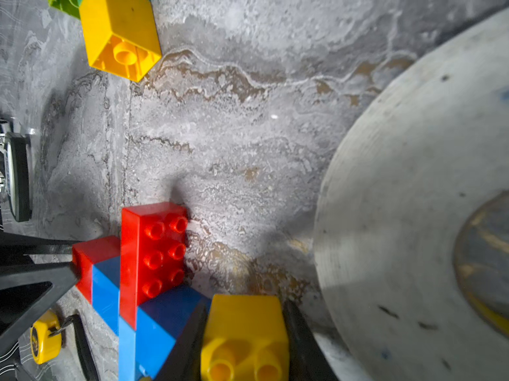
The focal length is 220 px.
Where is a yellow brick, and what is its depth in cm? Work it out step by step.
Pixel: (123, 51)
Edge pixels: (85, 45), (156, 32)
Size in pixels = √((156 − 85)² + (45 − 32)²) = 72 px
Actual size ≈ 4.3 cm
Distance from the camera = focal length × actual size / size in pixels = 220 × 4.3 / 72 = 13.1 cm
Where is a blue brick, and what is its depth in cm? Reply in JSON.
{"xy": [163, 315], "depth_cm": 11.6}
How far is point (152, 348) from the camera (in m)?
0.114
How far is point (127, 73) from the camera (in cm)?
15.2
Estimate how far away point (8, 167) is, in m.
0.355
